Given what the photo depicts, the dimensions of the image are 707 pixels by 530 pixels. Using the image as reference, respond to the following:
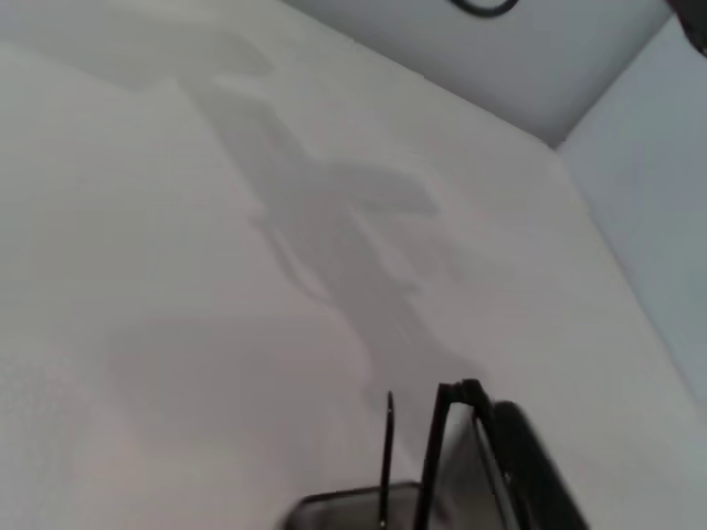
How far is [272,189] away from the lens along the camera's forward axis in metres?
0.347

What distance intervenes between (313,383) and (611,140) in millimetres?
420

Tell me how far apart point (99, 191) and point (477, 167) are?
318 millimetres

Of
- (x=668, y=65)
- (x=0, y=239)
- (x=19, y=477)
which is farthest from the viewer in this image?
(x=668, y=65)

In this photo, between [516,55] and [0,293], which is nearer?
[0,293]

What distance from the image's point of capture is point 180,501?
0.209 m

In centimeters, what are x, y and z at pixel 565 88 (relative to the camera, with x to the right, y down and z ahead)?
(19.4, -16.9, 63.9)

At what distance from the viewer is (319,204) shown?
1.189ft

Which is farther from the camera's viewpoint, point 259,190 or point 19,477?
point 259,190

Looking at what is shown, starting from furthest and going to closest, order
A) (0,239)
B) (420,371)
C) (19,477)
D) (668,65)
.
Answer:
(668,65), (420,371), (0,239), (19,477)

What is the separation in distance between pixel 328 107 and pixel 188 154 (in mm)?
147

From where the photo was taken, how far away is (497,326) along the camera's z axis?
1.261 feet

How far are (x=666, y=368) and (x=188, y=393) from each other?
0.357 m

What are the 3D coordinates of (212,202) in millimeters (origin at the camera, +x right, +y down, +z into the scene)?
(-69, -30, 312)

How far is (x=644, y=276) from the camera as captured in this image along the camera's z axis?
507mm

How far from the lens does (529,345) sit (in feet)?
1.281

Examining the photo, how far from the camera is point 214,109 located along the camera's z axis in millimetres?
367

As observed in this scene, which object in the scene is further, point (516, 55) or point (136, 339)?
point (516, 55)

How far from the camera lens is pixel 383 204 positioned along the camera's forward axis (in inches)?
15.81

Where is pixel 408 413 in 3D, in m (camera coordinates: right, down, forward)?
(0.021, 0.065, 0.295)

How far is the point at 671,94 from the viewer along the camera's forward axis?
1.783 ft

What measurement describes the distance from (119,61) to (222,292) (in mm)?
152

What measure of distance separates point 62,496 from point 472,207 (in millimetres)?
338
